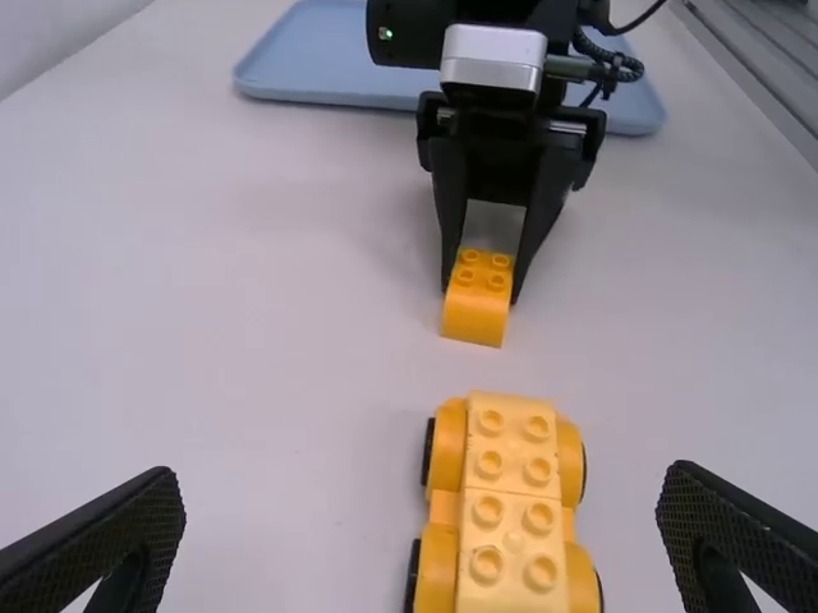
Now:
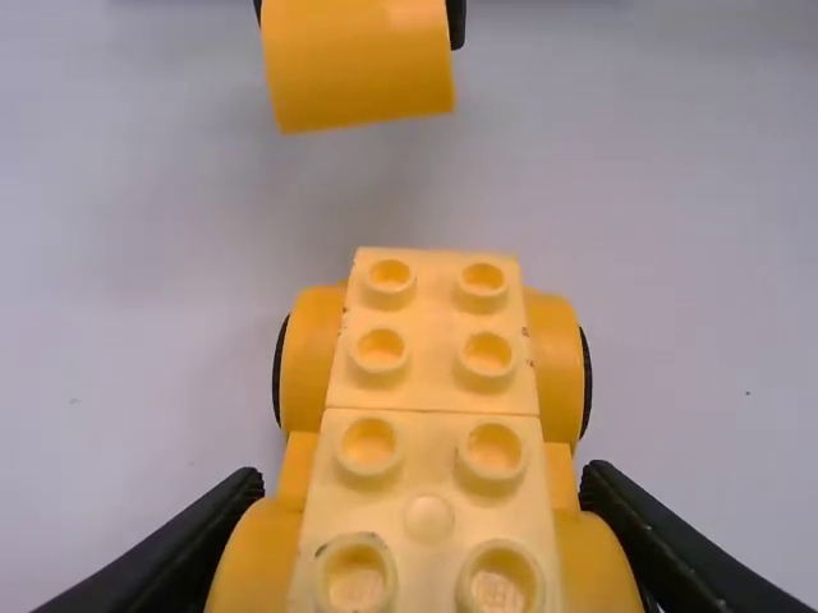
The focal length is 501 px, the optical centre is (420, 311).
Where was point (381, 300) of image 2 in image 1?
[488, 432]
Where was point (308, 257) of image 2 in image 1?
[418, 363]
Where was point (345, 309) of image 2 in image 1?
[470, 434]
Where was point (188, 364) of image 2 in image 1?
[353, 432]
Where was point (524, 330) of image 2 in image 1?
[556, 454]
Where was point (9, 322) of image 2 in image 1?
[242, 391]
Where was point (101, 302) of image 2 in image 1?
[293, 383]
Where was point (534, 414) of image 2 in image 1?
[558, 498]
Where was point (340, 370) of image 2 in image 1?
[471, 469]
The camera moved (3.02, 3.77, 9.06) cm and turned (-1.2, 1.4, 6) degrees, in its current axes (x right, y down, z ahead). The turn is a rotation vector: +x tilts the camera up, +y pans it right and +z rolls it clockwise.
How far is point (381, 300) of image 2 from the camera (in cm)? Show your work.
Same point in image 1: (488, 432)
Lens distortion: small
Without the rotation = (488, 432) rotated by (1.2, -1.4, -6) degrees = (487, 414)
Shift in y = 414 - 300 = 114 px
Pixels from centre = 414 - 311 = 103 px
Depth = (focal length · move down - pixels from centre · move ahead) / shift = (501 · 3.77 - 103 · 9.06) / 114 = (1888.77 - 933.18) / 114 = 955.59 / 114 = 8.4 cm
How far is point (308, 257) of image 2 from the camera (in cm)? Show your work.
Same point in image 1: (418, 363)
Lens distortion: small
Without the rotation = (418, 363) rotated by (1.2, -1.4, -6) degrees = (411, 353)
Shift in x = 411 - 308 = 103 px
Pixels from centre = 411 - 420 = -9 px
Depth = (focal length · move right - pixels from centre · move ahead) / shift = (501 · 3.02 - (-9) · 9.06) / 103 = (1513.02 - (-81.54)) / 103 = 1594.56 / 103 = 15.5 cm
